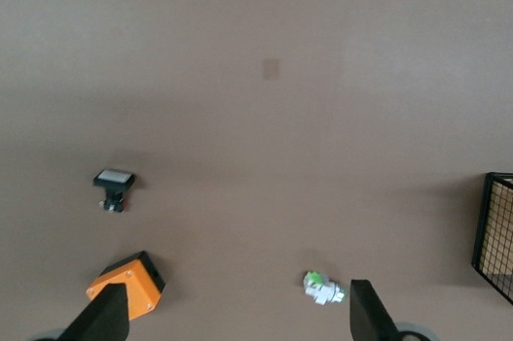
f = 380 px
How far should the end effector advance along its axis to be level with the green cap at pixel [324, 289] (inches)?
about 15.2 in
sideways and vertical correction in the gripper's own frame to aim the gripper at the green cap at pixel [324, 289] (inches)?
right: 3.9 in / down: 7.3 in
